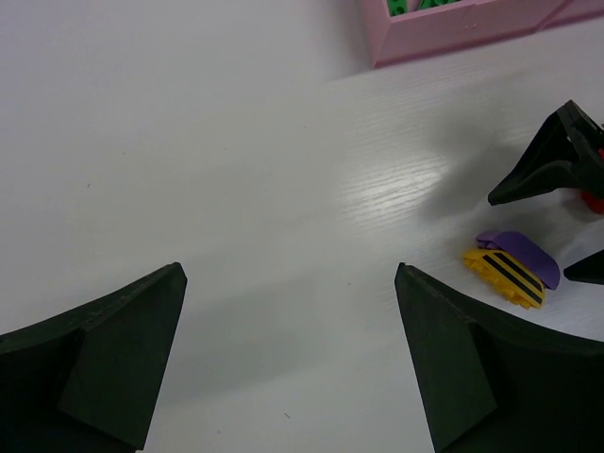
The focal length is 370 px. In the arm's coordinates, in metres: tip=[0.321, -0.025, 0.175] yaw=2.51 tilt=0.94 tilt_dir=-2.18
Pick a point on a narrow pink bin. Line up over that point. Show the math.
Narrow pink bin: pixel (462, 24)
Going straight down, the gripper lands at: (303, 262)
Gap right in the image ≈ 0.121 m
Gap up in the image ≈ 0.175 m
Image right, in the arm's axes = (cos(yaw), sin(yaw)) = (cos(2.51), sin(2.51)) = (-0.807, 0.590)
Image up, in the arm's axes = (-sin(yaw), cos(yaw)) = (-0.590, -0.807)
Move = gap right × image right + gap up × image up = 0.121 × (-0.807, 0.590) + 0.175 × (-0.590, -0.807) = (-0.201, -0.070) m
Target = tip + move = (0.321, -0.025) + (-0.201, -0.070) = (0.120, -0.095) m
Length of the move = √((-0.201)² + (-0.070)²) = 0.213 m
Already lined up (within 0.02 m)? 0.213 ≥ 0.02, so no
